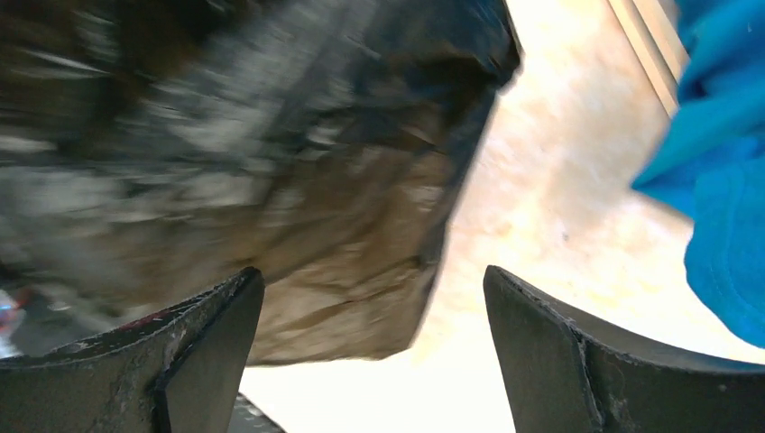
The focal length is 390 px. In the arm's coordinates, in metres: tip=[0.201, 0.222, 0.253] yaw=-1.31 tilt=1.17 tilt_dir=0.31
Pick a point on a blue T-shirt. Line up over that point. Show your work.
Blue T-shirt: at (722, 181)
Spot straight below the gripper: (404, 314)
Gap right in the picture ~ 0.179 m
Gap up in the picture ~ 0.056 m
Picture right, in the arm's axes = (cos(yaw), sin(yaw)) = (cos(-1.31), sin(-1.31)) = (0.258, -0.966)
Picture up, in the arm's axes = (-sin(yaw), cos(yaw)) = (0.966, 0.258)
Move = gap right * picture right + gap up * picture up = 0.179 * (0.258, -0.966) + 0.056 * (0.966, 0.258) = (0.100, -0.158) m
Target = tip + move = (0.201, 0.222) + (0.100, -0.158) = (0.301, 0.064) m
Distance to move = sqrt(0.100**2 + (-0.158)**2) = 0.187 m
Already lined up (within 0.02 m)? 0.187 >= 0.02, so no
